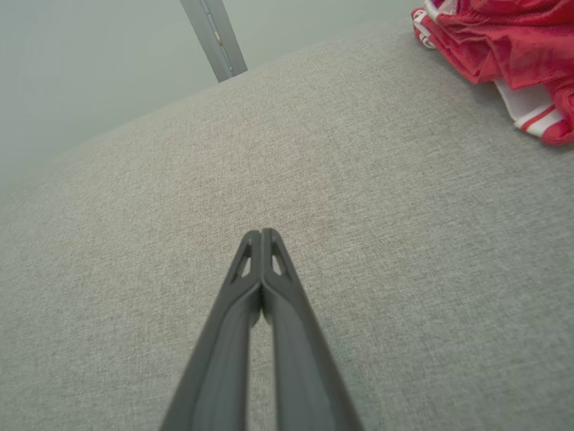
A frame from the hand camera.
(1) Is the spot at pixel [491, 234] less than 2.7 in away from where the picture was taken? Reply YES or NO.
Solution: NO
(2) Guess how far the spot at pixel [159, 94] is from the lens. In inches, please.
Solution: 26.0
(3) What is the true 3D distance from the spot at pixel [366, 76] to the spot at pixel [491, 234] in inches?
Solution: 6.9
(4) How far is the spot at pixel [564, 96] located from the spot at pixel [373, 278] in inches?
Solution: 5.5
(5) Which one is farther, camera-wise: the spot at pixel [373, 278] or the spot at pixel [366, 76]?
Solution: spot at pixel [366, 76]
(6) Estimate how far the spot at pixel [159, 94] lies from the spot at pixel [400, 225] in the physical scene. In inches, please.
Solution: 26.6
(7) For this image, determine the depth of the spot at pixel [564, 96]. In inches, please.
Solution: 6.5
